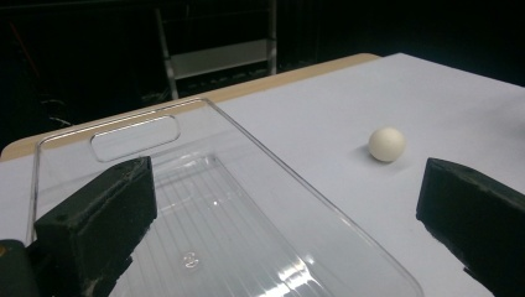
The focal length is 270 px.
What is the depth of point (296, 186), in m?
0.185
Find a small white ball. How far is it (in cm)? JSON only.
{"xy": [386, 145], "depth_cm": 29.6}
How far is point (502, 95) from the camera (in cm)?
45.8
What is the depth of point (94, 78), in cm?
133.7
